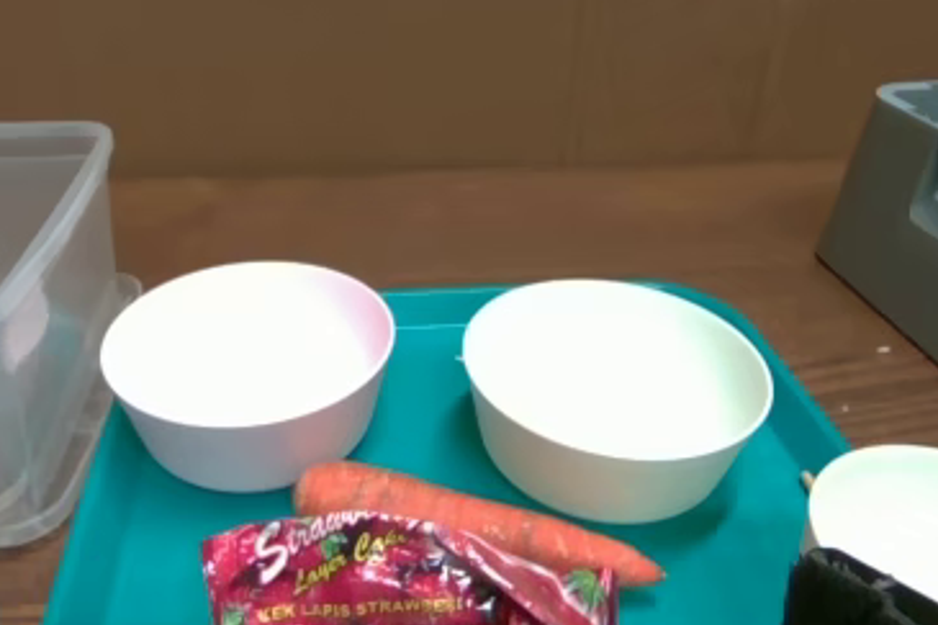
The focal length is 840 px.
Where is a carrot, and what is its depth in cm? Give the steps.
Location: (340, 487)
Edge pixels: (299, 482), (648, 559)
Apparent size = √((648 - 299)² + (559 - 482)²) = 357 px
Actual size ≈ 12.4 cm
Depth = focal length · actual size / apparent size = 840 · 12.4 / 357 = 29.2 cm
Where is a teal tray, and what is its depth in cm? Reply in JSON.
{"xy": [127, 595], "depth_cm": 29.2}
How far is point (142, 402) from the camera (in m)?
0.331
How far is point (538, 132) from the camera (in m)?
0.615
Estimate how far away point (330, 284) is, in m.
0.384
